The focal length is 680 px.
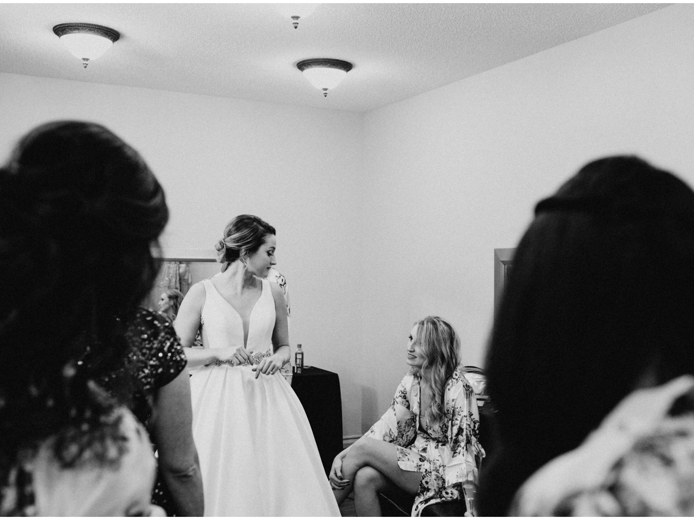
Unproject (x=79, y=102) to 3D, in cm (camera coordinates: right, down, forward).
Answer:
(-160, -94, 406)

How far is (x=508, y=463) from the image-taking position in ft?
3.40

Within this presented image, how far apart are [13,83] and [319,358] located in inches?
104

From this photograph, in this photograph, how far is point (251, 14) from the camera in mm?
2988

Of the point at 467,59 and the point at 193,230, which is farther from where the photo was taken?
the point at 193,230

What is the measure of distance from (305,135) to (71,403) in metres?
3.91

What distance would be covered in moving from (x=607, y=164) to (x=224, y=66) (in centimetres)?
308

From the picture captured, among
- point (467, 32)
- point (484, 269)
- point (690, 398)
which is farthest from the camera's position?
point (484, 269)

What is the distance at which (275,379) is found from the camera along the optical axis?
2729 mm

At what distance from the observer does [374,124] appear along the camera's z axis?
491 centimetres

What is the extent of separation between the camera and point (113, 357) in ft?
3.67

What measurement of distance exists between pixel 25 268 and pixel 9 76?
3.38 m

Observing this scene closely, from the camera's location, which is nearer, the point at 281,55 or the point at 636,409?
the point at 636,409

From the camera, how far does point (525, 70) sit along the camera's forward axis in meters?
3.56

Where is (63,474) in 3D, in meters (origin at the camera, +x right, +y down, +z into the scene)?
(-0.44, 0.33, 1.05)

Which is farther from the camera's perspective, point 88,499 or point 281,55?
point 281,55

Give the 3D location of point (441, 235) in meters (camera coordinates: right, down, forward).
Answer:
(0.58, -0.15, 4.19)

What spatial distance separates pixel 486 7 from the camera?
287 cm

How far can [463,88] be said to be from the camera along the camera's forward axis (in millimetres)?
4003

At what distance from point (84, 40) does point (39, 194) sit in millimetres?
2404

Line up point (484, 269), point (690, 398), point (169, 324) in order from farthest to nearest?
point (484, 269) > point (169, 324) > point (690, 398)

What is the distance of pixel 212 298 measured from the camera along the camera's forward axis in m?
2.71

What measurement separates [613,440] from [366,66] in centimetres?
312
